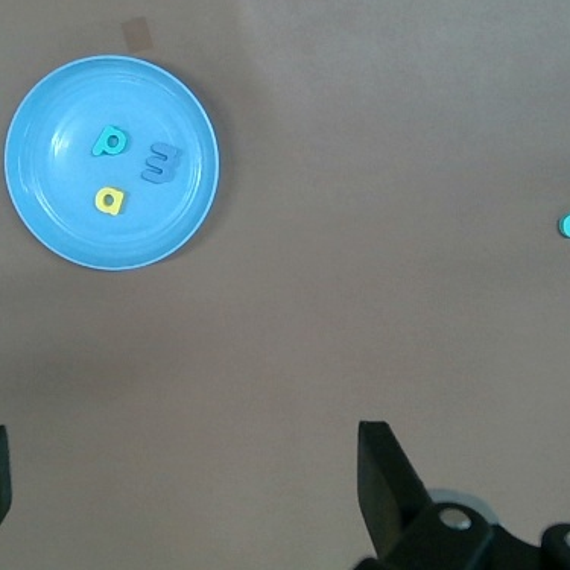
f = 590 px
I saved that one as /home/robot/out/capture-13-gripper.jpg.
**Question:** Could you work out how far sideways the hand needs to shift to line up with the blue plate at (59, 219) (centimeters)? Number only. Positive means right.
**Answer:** -14.7

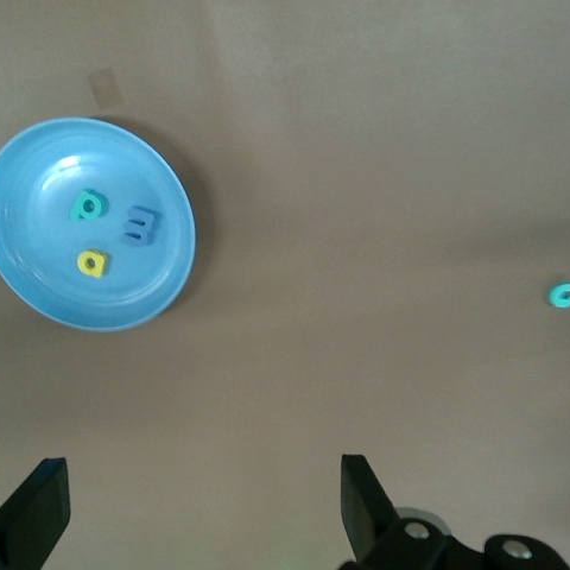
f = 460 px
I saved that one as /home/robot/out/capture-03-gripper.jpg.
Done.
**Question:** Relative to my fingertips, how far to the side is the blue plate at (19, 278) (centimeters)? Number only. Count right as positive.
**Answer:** -20.1

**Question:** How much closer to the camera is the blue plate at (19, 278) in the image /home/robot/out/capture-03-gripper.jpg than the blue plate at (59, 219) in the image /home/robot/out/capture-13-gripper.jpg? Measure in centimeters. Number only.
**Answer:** 12.0

